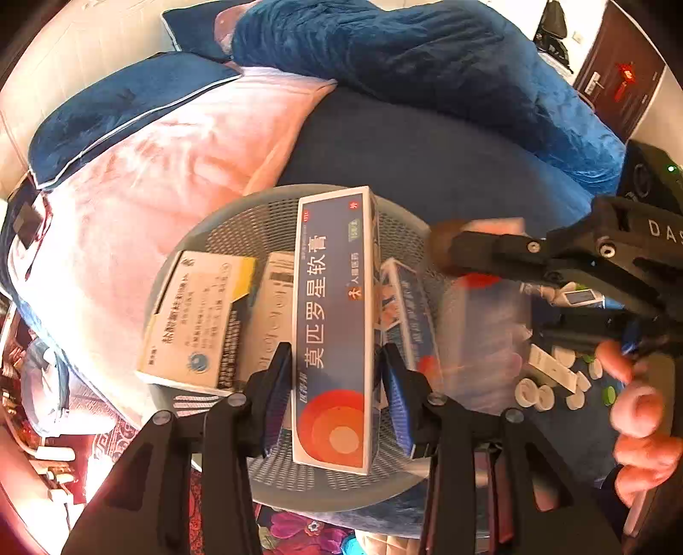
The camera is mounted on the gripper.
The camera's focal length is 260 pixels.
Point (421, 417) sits seven centimetres from the camera.
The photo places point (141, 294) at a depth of twenty-three centimetres.
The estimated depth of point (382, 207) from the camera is twenty-three centimetres.
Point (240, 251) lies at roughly twenty-two centimetres from the camera.
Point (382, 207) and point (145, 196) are thirty-four centimetres apart.
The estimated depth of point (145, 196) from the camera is twenty-nine centimetres.
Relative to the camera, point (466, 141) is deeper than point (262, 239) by twenty-six centimetres.
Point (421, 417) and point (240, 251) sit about twenty centimetres from each other.
